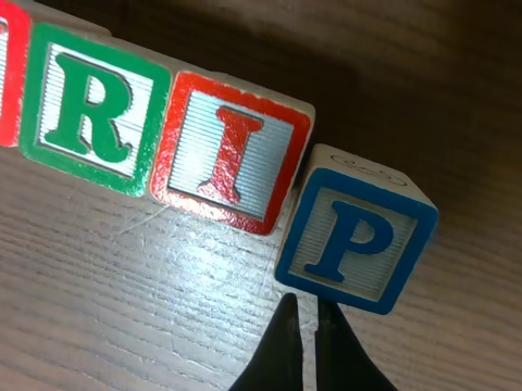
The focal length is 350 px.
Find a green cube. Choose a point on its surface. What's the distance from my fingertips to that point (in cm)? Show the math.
Where the fingertips would meet: pixel (295, 323), depth ~ 9.5 cm
Green cube: pixel (96, 88), depth ~ 7.4 cm
Forward = object depth - fingertip depth = 7.4 - 9.5 = -2.1 cm
Right of the fingertips ~ -4.2 cm
Down from the fingertips ~ -5.7 cm
Total distance = sqrt(forward**2 + right**2 + down**2) = sqrt((-2.1)**2 + (-4.2)**2 + (-5.7)**2) = 7.4 cm
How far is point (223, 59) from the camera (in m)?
0.099
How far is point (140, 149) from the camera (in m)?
0.076
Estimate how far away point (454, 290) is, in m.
0.115
